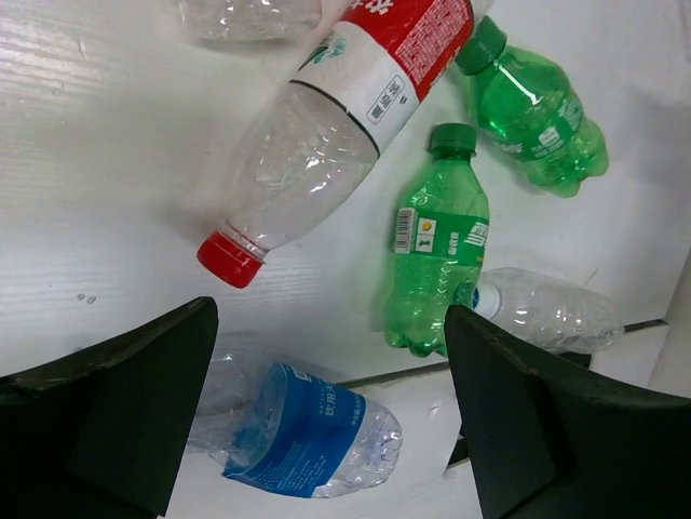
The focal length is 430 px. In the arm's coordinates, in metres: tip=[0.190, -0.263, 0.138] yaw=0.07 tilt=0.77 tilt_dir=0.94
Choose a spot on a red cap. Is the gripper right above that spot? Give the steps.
Red cap: pixel (230, 258)
Where the gripper would land: (248, 251)
Error right in the picture ≈ -0.009 m
Error up in the picture ≈ -0.003 m
Picture right, in the arm's axes = (cos(yaw), sin(yaw)) = (cos(0.07), sin(0.07)) = (0.998, 0.070)
Picture up, in the arm's axes = (-sin(yaw), cos(yaw)) = (-0.070, 0.998)
Move = error right × picture right + error up × picture up = -0.009 × (0.998, 0.070) + (-0.003) × (-0.070, 0.998) = (-0.009, -0.004) m
New position = tip + move = (0.190, -0.263) + (-0.009, -0.004) = (0.181, -0.267) m
Length of the move = √((-0.009)² + (-0.004)²) = 0.010 m
Lined up (within 0.02 m)? 0.010 < 0.02, so yes
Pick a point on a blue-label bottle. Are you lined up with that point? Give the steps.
Blue-label bottle: pixel (308, 433)
Where the gripper would land: (248, 251)
Error right in the picture ≈ 0.026 m
Error up in the picture ≈ -0.118 m
Picture right, in the arm's axes = (cos(yaw), sin(yaw)) = (cos(0.07), sin(0.07)) = (0.998, 0.070)
Picture up, in the arm's axes = (-sin(yaw), cos(yaw)) = (-0.070, 0.998)
Move = error right × picture right + error up × picture up = 0.026 × (0.998, 0.070) + (-0.118) × (-0.070, 0.998) = (0.034, -0.116) m
New position = tip + move = (0.190, -0.263) + (0.034, -0.116) = (0.224, -0.379) m
Length of the move = √(0.034² + (-0.116)²) = 0.121 m
Lined up (within 0.02 m)? 0.121 ≥ 0.02, so no
